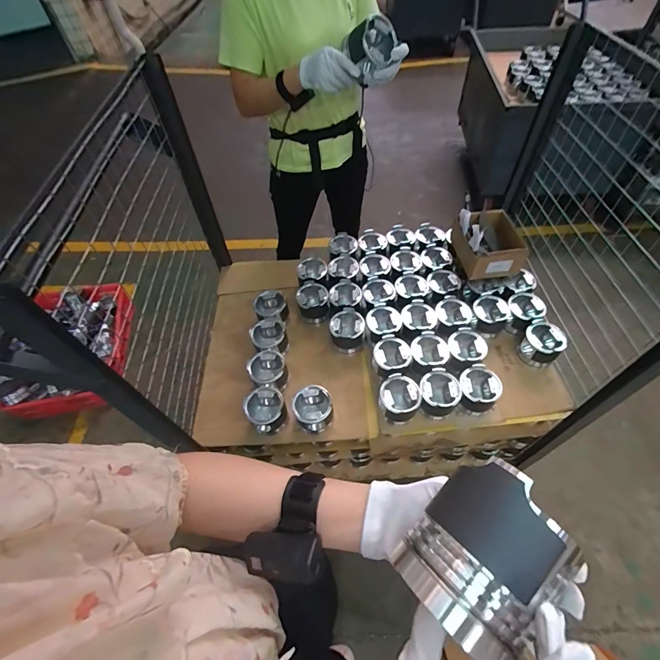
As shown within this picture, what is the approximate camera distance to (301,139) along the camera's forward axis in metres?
1.113

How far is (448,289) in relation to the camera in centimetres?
109.8

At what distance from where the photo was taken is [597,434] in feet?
4.867

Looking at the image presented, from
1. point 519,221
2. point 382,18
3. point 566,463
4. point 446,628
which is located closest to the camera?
point 446,628

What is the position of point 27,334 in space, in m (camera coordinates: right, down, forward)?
(-0.389, 0.006, 0.462)

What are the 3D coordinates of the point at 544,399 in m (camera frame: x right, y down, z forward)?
(0.578, 0.188, 0.970)

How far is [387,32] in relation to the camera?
81.2 centimetres

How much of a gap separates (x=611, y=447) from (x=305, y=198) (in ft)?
5.111

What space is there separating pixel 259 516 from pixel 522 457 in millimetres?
1043

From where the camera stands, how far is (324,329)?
1113mm

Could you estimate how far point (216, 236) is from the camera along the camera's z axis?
130.9cm

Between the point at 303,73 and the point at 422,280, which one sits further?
the point at 422,280

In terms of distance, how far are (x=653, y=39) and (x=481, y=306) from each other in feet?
6.399

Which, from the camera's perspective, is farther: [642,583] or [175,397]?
[642,583]

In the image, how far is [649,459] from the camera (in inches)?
54.73

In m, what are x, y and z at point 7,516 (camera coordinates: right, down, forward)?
(-0.151, 0.088, 0.169)

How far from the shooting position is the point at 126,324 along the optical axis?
27.79 inches

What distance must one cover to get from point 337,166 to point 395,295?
493 mm

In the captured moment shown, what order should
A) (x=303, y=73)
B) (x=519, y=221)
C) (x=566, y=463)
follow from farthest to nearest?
1. (x=566, y=463)
2. (x=519, y=221)
3. (x=303, y=73)

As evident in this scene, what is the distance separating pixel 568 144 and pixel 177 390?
1.174 metres

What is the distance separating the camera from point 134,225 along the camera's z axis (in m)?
0.760

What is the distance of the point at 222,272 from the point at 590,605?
1670mm

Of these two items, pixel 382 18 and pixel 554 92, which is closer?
pixel 382 18
